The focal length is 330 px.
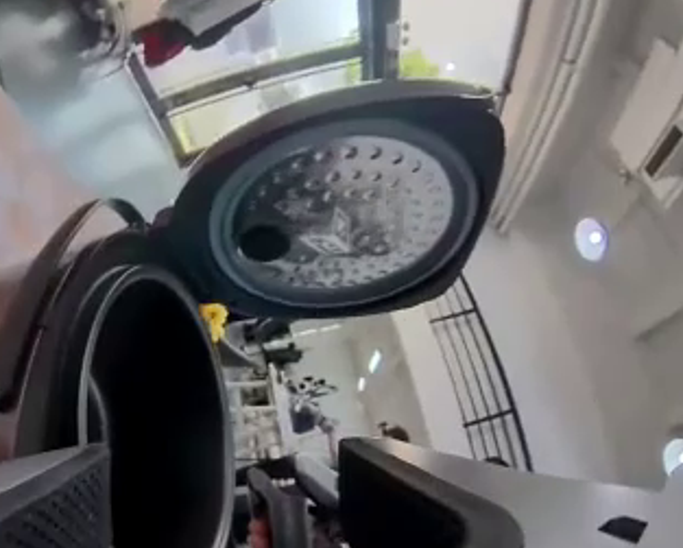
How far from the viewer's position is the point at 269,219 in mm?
264

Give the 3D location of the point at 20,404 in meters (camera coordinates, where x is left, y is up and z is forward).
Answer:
(0.124, -0.055, 0.085)

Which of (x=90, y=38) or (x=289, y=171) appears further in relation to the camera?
(x=90, y=38)

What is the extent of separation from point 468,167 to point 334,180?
0.319 feet

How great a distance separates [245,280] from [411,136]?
0.635 ft

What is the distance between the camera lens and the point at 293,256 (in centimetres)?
31.1

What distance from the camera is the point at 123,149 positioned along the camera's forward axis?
2.13 m

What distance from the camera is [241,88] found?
3077mm

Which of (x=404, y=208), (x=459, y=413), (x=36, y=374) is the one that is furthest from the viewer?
(x=459, y=413)

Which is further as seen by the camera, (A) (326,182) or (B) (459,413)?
(B) (459,413)

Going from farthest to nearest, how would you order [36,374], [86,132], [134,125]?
[134,125] > [86,132] > [36,374]

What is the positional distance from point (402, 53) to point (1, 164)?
3948 mm

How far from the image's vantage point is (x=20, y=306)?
0.350ft

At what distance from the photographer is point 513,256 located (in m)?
5.51

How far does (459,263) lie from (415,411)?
15.871ft

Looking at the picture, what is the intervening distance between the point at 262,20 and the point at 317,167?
129.89 inches

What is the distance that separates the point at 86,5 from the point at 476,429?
236.24 inches

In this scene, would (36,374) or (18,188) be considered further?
(18,188)

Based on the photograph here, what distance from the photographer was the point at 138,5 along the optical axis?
1855 millimetres

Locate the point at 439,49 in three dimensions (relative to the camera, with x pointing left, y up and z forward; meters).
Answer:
(-1.216, 2.422, 3.424)

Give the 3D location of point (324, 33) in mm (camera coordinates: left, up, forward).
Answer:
(26, 2317, 2899)

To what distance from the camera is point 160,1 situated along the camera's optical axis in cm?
183.1

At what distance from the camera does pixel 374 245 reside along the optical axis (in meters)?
0.32
